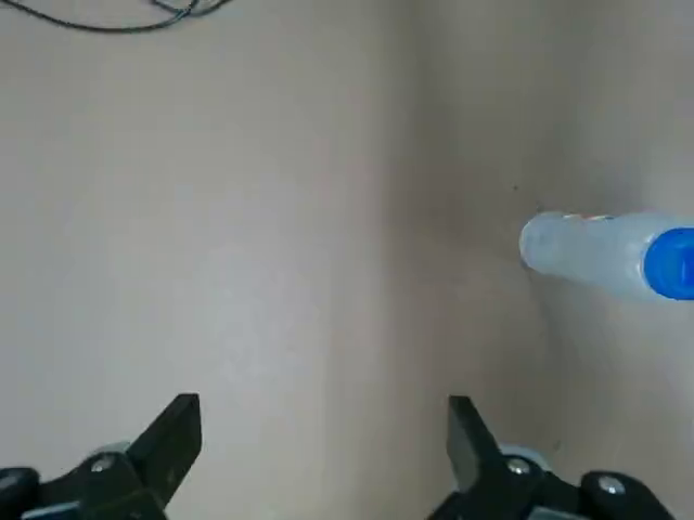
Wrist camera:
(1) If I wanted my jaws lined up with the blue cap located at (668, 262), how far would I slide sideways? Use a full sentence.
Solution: Seen from the wrist camera, the blue cap located at (668, 262) is offset from the fingertips by 271 millimetres to the right.
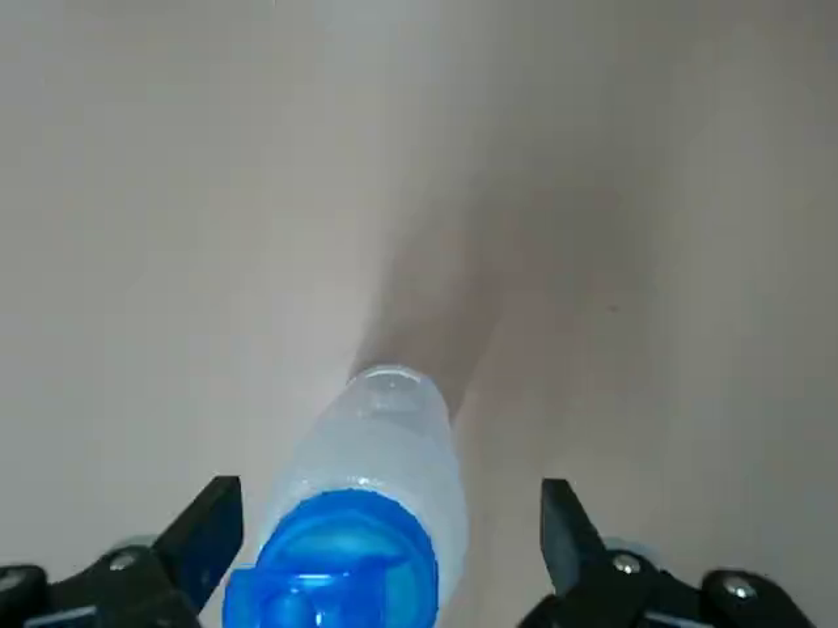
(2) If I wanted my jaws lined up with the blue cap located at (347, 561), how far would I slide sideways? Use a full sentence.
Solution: Seen from the wrist camera, the blue cap located at (347, 561) is offset from the fingertips by 14 millimetres to the left.
